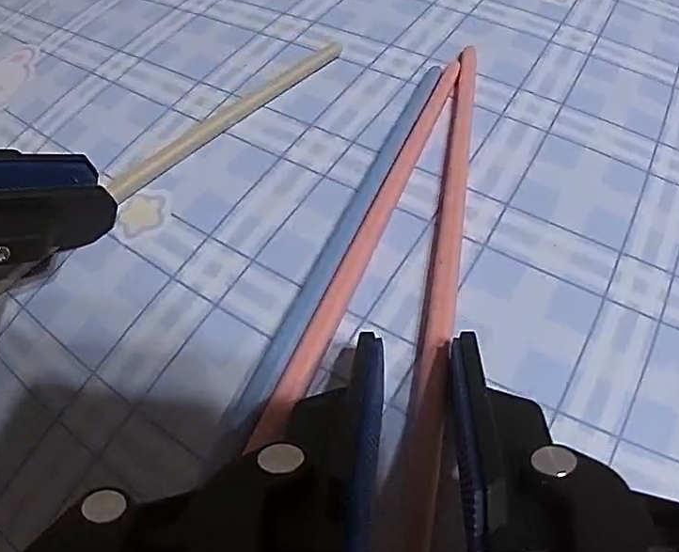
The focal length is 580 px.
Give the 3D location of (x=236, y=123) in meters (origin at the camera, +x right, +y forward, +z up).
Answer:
(-0.035, 0.186, 0.050)

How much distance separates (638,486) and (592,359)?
34 mm

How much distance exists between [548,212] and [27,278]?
6.14 inches

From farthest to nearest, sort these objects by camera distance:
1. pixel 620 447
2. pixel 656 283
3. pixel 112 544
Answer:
1. pixel 656 283
2. pixel 620 447
3. pixel 112 544

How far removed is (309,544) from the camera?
7.1cm

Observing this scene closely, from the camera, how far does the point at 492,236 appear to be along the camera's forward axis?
15.3cm

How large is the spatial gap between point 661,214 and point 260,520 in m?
0.141

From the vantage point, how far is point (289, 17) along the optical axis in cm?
21.9

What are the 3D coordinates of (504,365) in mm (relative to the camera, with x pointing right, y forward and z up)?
(39, 133, -22)

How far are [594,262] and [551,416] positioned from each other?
46mm

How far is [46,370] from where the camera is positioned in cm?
14.2

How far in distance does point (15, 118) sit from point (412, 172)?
161 mm

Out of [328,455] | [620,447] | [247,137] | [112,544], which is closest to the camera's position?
[112,544]

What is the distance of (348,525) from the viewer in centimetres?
7.5

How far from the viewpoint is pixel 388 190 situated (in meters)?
0.163

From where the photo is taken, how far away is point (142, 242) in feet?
0.535

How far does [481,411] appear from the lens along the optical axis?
95mm

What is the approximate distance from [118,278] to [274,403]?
6.0 cm

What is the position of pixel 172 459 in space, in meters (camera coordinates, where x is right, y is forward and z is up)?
(-0.040, 0.128, -0.043)

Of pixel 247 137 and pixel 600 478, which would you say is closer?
pixel 600 478

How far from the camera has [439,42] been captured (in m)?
0.202

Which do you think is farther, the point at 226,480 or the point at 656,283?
the point at 656,283

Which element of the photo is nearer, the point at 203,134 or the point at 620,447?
the point at 620,447
